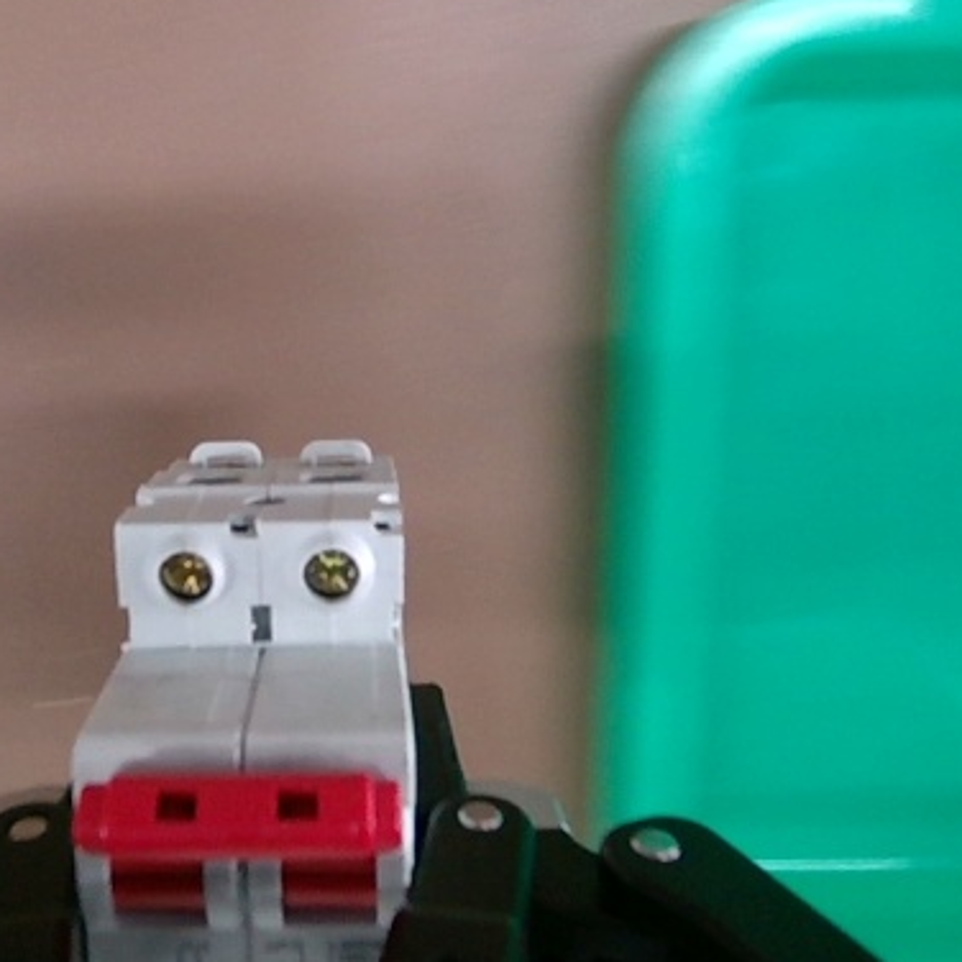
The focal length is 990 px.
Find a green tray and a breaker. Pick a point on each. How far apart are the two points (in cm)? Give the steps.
Green tray: at (883, 487), depth ≈ 25.6 cm
Breaker: at (246, 740), depth ≈ 10.8 cm
Gap across the image ≈ 15.1 cm
Depth gap = 25.6 - 10.8 = 14.8 cm
Straight-line distance = √(gap across the image² + depth gap²) = √(15.1² + 14.8²) = 21.1 cm
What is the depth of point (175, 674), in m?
0.121
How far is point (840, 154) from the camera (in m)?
0.236
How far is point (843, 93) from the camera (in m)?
0.228
